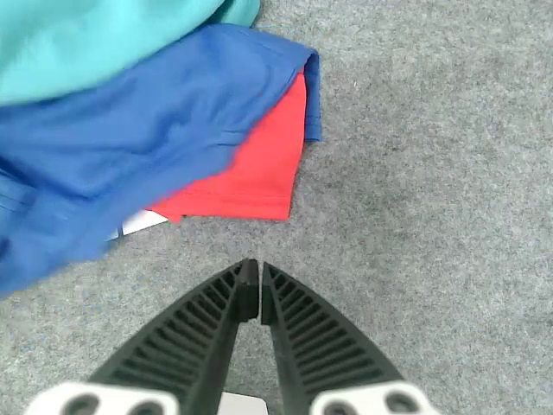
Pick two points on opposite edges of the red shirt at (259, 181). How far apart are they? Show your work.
Physical span: about 5.3 cm
Opposite edges: (235, 154), (289, 214)
Span in the image = sqrt((289 - 235)^2 + (214 - 154)^2) = 81 px
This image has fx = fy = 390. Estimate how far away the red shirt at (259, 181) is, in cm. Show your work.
Depth = focal length * physical span / span in the image = 390 * 5.3 / 81 = 25.5 cm
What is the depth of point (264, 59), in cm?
23.7
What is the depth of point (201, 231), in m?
0.257
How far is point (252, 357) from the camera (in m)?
0.241
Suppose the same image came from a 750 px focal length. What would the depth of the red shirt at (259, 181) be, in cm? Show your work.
Depth = focal length * physical span / span in the image = 750 * 5.3 / 81 = 49.1 cm
